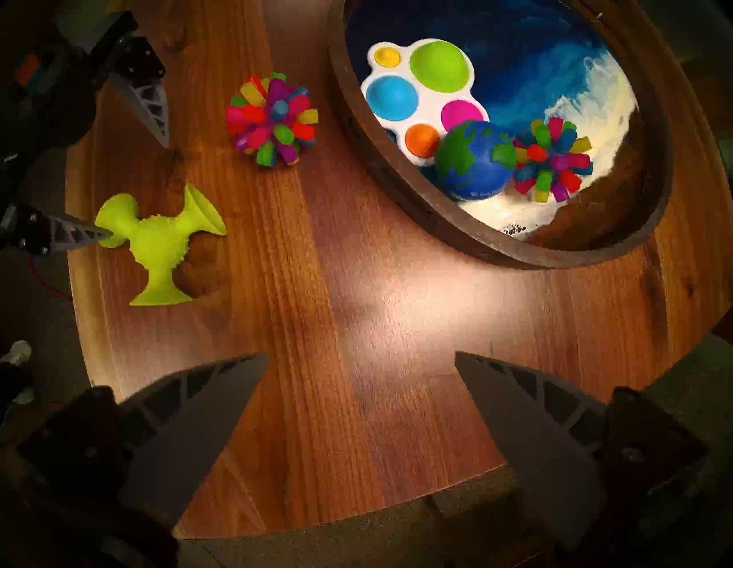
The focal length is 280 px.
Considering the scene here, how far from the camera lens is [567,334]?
0.898 feet

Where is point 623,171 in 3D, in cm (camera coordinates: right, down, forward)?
(31.0, -13.1, 26.9)

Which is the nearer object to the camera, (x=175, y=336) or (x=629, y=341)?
(x=175, y=336)

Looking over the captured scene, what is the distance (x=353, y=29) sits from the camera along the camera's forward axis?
24.5 cm

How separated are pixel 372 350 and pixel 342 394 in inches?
1.94

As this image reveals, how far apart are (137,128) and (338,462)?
39.1 centimetres

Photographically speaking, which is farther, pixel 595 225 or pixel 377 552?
pixel 377 552

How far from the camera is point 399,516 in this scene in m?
1.033

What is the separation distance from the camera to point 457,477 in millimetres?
261

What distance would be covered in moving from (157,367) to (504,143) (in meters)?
0.354

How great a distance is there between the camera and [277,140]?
0.211 metres

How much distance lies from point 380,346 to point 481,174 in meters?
0.168

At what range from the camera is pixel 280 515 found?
24.7 centimetres

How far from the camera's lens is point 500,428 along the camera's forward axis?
0.081m

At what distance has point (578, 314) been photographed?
0.275 meters

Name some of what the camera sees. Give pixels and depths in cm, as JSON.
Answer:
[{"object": "blue-green globe ball", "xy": [474, 160], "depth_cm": 19.4}, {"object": "multicoloured spiky ball", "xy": [272, 119], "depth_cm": 19.8}, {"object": "wooden table", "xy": [357, 316], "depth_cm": 25.7}, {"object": "round tray", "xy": [400, 190], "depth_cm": 23.5}, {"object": "lime-green suction-cup toy", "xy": [158, 242], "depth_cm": 20.4}]

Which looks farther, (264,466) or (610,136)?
(610,136)

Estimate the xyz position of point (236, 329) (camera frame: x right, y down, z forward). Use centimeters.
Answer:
(-11.4, 4.4, 24.8)
